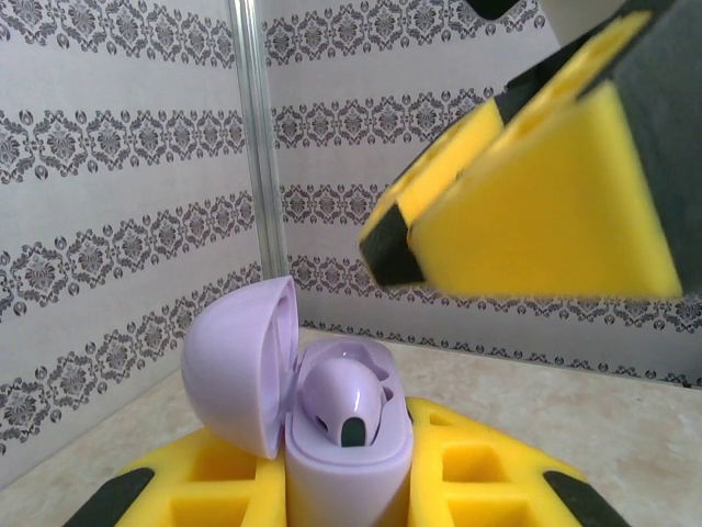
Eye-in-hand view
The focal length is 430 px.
I need to know which of the spot at pixel (197, 451) and the spot at pixel (354, 138) is farther from the camera.

The spot at pixel (354, 138)

Compute the depth of the lilac charging case seen at (350, 461) in camera coordinates. Report lengths in cm.

About 6.9 cm

The spot at pixel (613, 158) is how far from the camera, in cm?

About 6.4 cm

If I'm looking through this camera, how far away is the spot at pixel (297, 55), in cm?

About 69.7 cm

For this image, determine the depth of the spot at pixel (21, 355). Report lengths in cm.

About 45.3 cm

please estimate depth for the spot at pixel (133, 47)
Report lengths in cm.

About 54.7 cm

